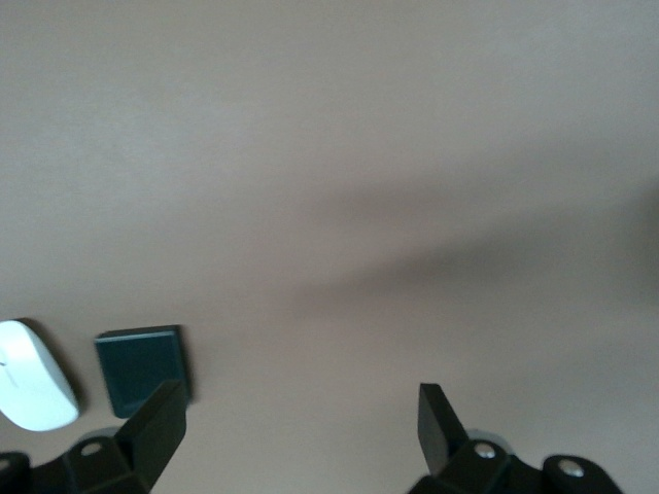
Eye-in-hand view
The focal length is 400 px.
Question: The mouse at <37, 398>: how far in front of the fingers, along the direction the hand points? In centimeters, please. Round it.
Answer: Around 20 cm forward.

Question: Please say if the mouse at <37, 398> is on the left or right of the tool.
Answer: I'm going with left.

